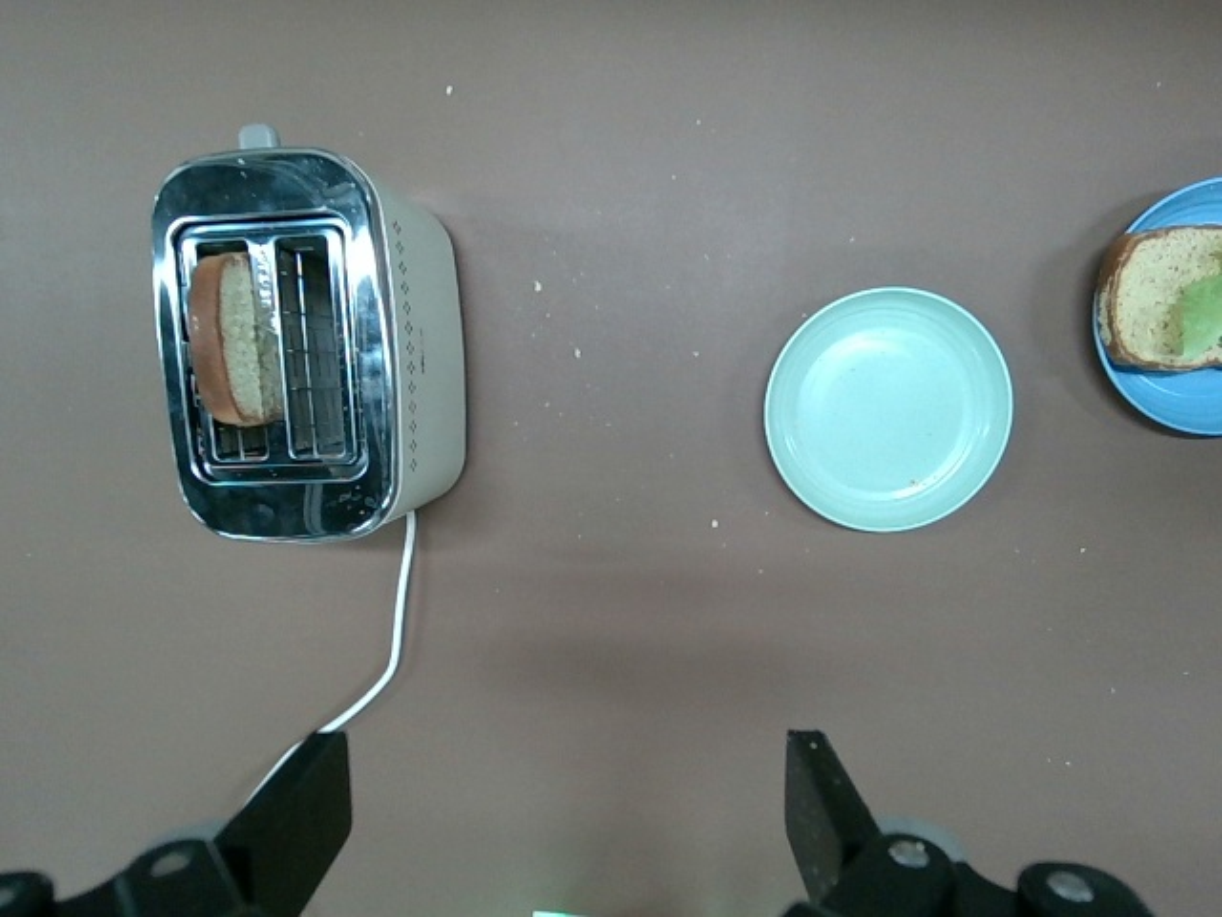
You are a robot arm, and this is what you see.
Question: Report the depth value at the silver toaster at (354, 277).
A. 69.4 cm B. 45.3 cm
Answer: B.

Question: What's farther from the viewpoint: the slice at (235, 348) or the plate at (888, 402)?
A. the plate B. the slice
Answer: A.

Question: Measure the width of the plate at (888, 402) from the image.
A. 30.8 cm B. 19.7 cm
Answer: B.

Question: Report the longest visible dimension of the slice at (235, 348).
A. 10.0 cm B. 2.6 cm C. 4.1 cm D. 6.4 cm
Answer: A.

